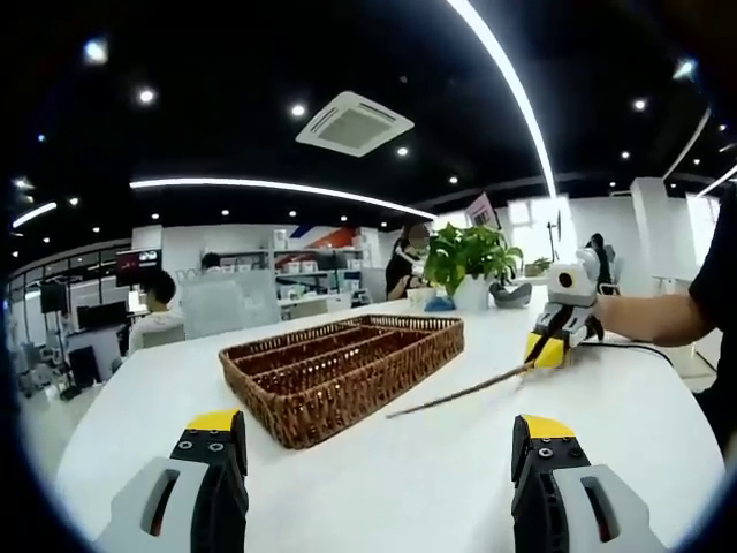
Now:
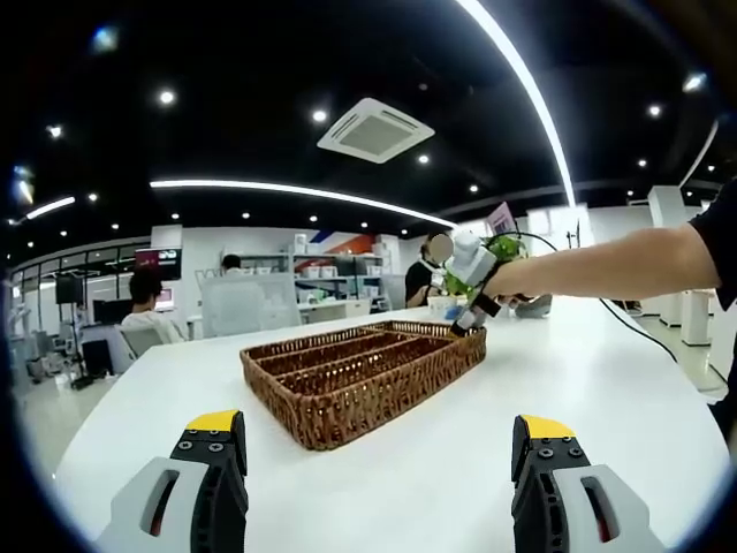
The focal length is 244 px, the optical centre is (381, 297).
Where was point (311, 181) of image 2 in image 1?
[290, 176]
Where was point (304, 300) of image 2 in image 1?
[285, 296]
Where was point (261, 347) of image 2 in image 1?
[240, 346]
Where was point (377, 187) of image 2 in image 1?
[356, 180]
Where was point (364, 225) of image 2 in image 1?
[344, 218]
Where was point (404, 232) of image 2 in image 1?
[384, 224]
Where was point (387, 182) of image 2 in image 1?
[366, 175]
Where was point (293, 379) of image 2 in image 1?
[269, 378]
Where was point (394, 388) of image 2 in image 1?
[369, 384]
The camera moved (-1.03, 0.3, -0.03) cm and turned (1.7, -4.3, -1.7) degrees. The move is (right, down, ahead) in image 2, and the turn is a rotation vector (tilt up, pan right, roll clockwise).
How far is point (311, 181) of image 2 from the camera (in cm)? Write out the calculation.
Same point in image 1: (290, 176)
Lens distortion: too large to triangulate
Estimated depth: about 305.5 cm
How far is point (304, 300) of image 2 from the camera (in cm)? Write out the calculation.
Same point in image 1: (285, 296)
Lens distortion: small
Without the rotation = (285, 296) rotated by (-1.7, 4.3, 1.7) degrees = (306, 301)
Parallax in x = 306 - 304 = 2 px, too small to triangulate
Estimated depth: about 340.1 cm
